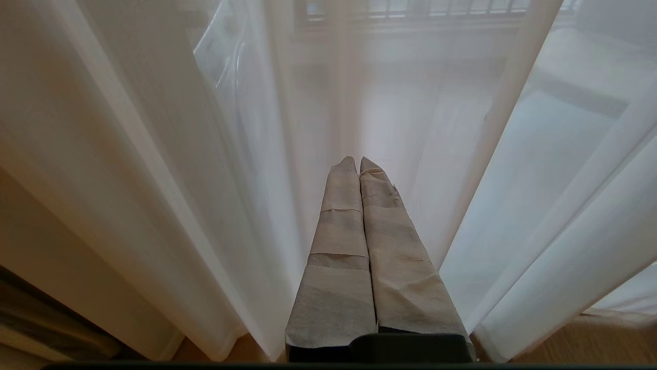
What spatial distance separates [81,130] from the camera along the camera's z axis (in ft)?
1.979

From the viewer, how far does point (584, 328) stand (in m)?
1.073

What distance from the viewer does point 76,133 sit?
60.4cm

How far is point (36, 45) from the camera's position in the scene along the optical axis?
512 millimetres

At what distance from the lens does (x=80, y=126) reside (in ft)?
1.972

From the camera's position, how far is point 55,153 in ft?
1.910

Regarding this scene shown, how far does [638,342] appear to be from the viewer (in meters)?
1.036
